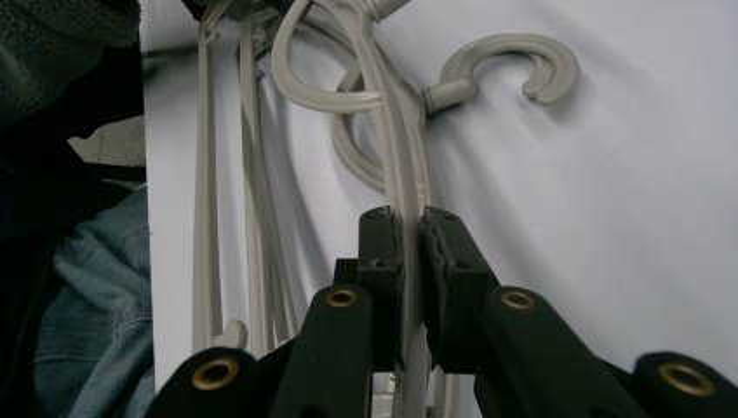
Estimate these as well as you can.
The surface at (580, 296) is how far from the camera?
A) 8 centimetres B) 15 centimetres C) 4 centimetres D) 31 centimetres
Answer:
B) 15 centimetres
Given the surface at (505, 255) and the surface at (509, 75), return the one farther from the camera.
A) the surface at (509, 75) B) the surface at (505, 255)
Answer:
A) the surface at (509, 75)
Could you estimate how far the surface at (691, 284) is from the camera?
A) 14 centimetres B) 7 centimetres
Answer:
A) 14 centimetres
